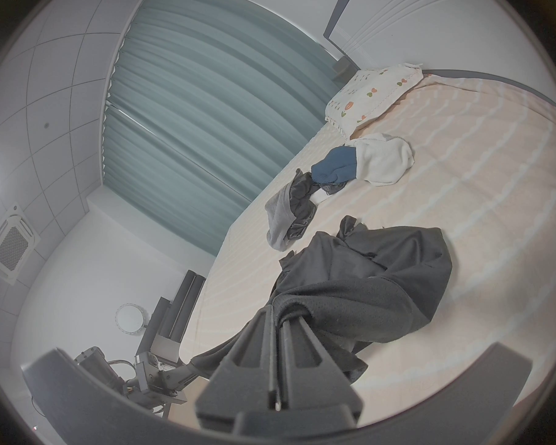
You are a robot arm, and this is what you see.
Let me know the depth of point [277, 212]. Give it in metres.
About 0.525 m
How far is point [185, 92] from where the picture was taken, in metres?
About 1.146 m
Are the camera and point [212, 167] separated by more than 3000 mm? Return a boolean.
False
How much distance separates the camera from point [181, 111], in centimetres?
About 127.8 cm
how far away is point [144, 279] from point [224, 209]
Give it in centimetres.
About 196.5 cm
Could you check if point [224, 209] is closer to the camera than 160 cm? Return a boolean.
False
